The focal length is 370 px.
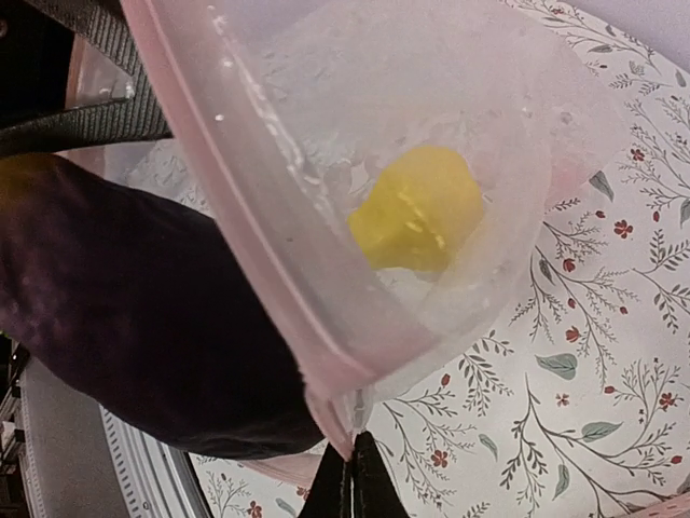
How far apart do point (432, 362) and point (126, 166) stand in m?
0.70

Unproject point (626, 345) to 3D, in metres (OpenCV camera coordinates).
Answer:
(0.210, 0.067, 0.214)

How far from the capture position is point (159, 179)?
1.814ft

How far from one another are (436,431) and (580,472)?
0.387 ft

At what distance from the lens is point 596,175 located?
26.8cm

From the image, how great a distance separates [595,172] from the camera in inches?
10.60

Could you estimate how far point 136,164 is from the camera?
2.171ft

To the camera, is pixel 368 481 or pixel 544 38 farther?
pixel 544 38

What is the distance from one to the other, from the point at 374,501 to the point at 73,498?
2.144ft

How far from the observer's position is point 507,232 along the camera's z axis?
0.29 metres

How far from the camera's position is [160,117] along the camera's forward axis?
74 mm

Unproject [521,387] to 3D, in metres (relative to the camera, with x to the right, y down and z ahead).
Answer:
(0.130, 0.097, 0.240)

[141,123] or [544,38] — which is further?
[544,38]

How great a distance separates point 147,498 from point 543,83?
2.149ft

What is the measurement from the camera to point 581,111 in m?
0.29

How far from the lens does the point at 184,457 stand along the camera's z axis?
0.35 meters

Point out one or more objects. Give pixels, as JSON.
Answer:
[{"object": "pink zipper", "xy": [248, 259]}]

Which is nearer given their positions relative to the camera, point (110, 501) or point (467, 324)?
point (467, 324)
